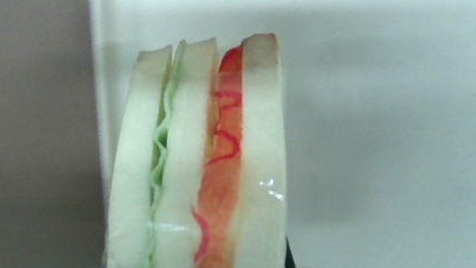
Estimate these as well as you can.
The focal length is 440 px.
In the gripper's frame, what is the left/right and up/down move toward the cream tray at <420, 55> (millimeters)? It's 99 mm to the right and 67 mm up in the gripper's frame.
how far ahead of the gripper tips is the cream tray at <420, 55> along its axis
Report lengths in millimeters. 60 mm ahead.
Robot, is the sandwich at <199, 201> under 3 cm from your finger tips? Nope.
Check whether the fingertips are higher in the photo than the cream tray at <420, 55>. Nope.
